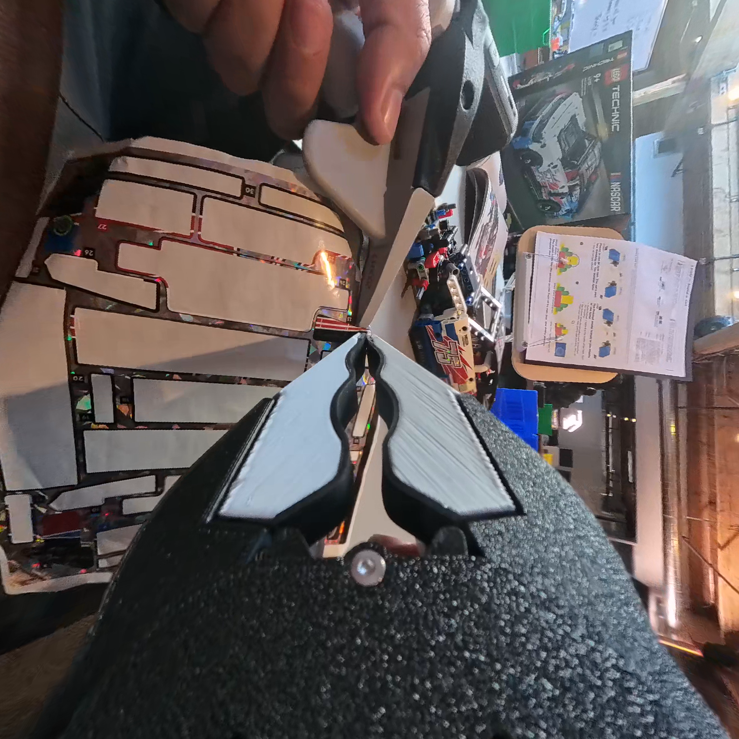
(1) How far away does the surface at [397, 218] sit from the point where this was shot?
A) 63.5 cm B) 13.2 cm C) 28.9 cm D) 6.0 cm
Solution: B)
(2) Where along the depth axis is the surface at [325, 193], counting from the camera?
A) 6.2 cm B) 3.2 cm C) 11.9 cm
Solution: C)
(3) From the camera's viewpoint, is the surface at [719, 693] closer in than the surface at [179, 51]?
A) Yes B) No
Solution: B)
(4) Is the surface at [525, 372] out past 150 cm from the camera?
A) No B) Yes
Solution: A)
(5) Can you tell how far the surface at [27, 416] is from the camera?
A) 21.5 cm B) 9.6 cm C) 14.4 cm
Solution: B)
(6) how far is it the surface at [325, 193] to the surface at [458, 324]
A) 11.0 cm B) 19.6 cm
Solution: B)
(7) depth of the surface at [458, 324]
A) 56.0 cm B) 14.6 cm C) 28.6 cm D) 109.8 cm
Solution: C)
